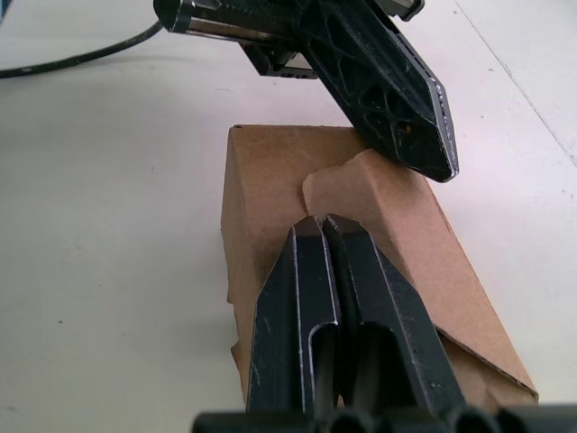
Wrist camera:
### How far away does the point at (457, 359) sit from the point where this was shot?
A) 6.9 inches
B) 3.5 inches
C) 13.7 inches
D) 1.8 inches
B

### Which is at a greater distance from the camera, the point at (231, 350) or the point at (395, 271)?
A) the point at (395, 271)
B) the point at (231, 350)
B

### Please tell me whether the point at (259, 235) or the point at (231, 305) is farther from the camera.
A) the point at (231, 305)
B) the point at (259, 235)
A

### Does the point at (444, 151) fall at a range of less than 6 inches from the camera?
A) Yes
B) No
A

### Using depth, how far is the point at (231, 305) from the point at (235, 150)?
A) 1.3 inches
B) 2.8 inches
B

